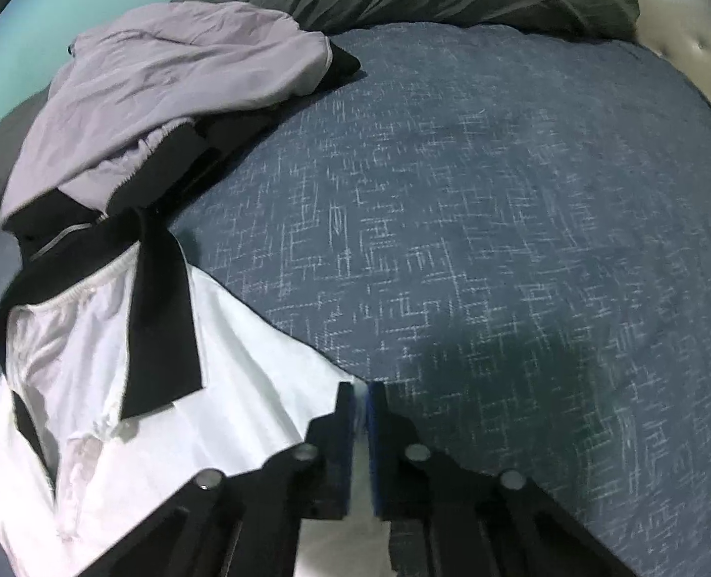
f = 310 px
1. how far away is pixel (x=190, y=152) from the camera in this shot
~7.8 in
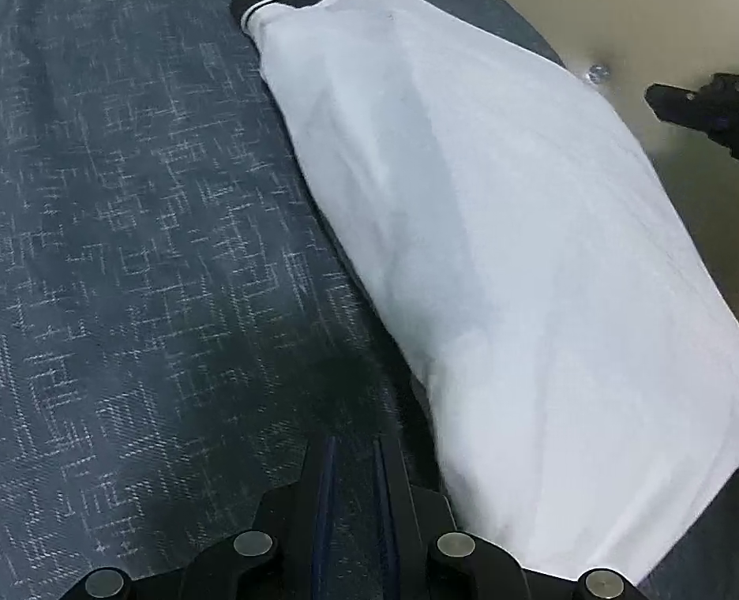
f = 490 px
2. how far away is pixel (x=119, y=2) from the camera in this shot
~9.6 in
